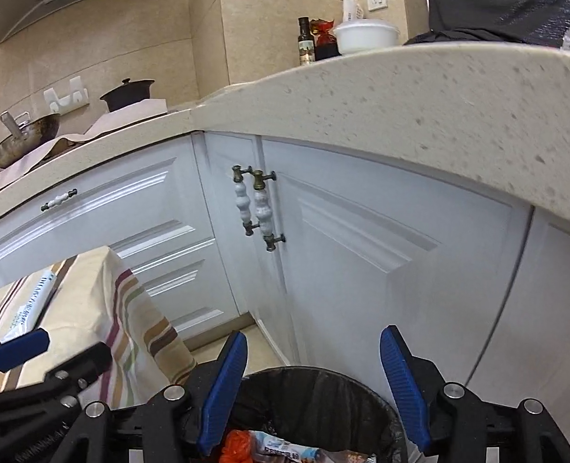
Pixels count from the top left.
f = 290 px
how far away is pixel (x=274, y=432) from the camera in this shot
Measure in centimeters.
36.4
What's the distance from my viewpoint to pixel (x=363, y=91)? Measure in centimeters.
14.0
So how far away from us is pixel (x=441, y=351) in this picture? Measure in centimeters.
18.6
